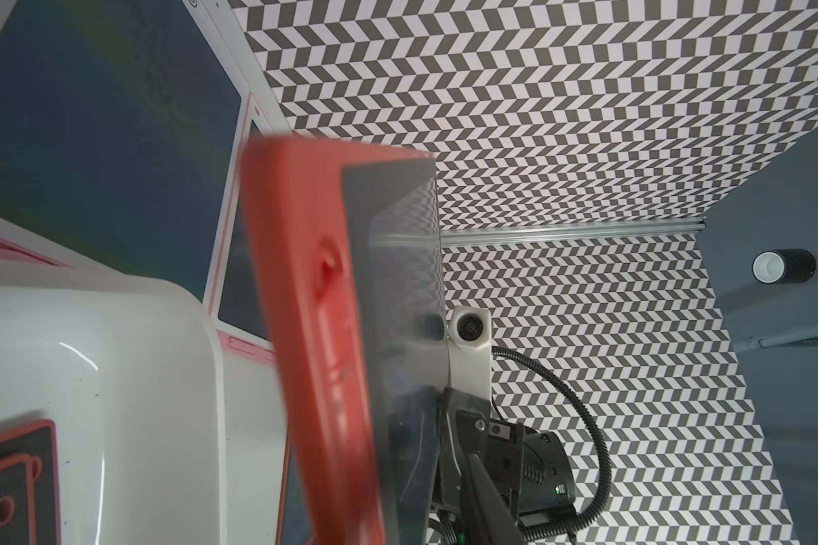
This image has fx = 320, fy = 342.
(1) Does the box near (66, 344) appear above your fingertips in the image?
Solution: Yes.
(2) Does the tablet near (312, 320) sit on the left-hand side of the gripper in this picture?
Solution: Yes.
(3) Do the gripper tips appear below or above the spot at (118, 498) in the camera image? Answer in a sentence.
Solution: The gripper tips appear above the spot at (118, 498) in the camera image.
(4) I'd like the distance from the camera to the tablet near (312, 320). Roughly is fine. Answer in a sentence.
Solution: It's roughly 50 mm from the lens.
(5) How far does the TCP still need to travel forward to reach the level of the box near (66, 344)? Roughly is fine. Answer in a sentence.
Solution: It's 83 mm.
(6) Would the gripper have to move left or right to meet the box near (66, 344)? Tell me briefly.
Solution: Left, judging by the image.
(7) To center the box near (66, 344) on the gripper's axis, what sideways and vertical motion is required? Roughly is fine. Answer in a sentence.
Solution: Move 187 mm left and 26 mm down.
